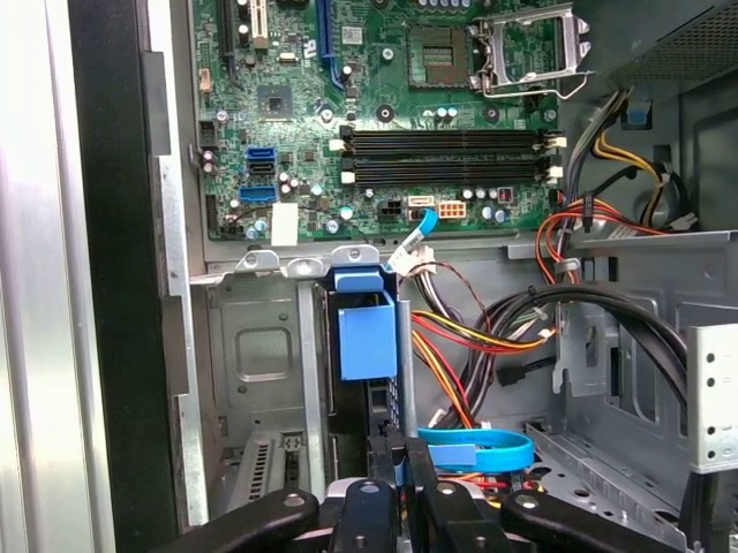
point 646,494 depth (from camera)	9.5 in
point 603,439 depth (from camera)	11.7 in
point 504,286 depth (from camera)	13.1 in
point 623,62 depth (from camera)	10.6 in
point 471,65 depth (from camera)	12.2 in
